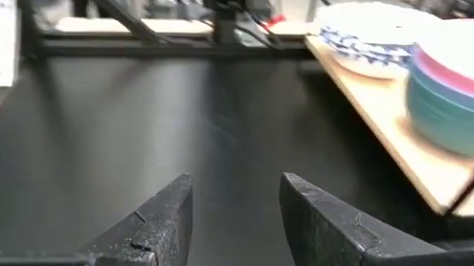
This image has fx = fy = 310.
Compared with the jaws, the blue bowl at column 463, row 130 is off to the right.
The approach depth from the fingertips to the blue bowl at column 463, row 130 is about 17.7 centimeters.
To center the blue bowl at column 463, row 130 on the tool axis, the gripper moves 21.9 centimeters right and 3.8 centimeters down.
